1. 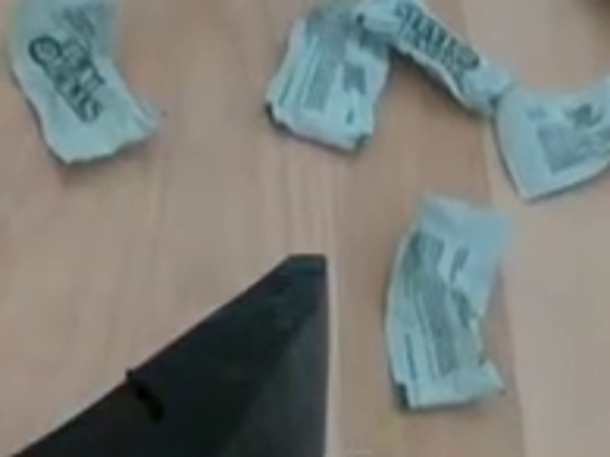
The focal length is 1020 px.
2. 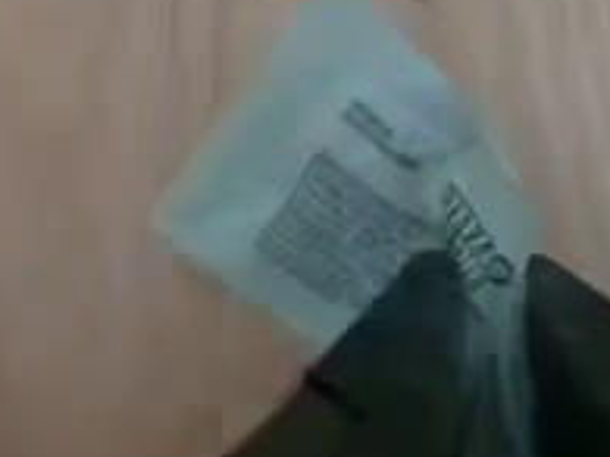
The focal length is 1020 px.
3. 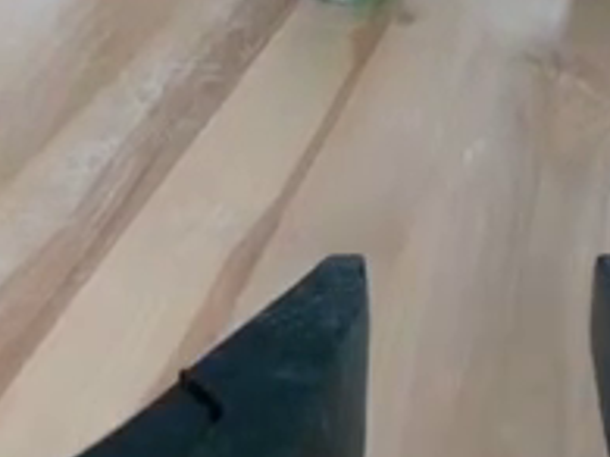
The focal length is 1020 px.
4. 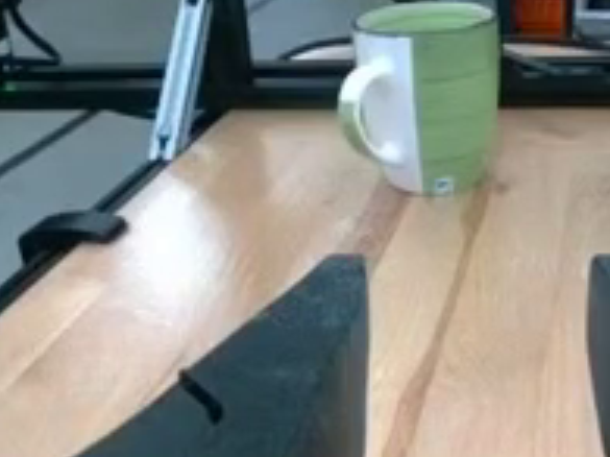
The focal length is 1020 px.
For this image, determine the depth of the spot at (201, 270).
55.6 cm
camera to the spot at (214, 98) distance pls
79.6 cm
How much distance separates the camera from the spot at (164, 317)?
51.3 cm
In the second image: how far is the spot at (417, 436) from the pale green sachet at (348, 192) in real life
5.0 cm
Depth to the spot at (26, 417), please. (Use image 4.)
44.7 cm
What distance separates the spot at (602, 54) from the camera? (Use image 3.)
55.0 cm
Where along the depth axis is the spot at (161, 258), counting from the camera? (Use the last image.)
57.4 cm
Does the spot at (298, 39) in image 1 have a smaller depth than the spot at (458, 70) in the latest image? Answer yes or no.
yes
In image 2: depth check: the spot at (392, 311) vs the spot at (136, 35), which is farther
the spot at (136, 35)
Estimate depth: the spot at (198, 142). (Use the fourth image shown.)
74.5 cm
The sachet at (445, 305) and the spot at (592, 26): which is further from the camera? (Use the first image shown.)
the spot at (592, 26)
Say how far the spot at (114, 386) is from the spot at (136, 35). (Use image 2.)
4.0 cm
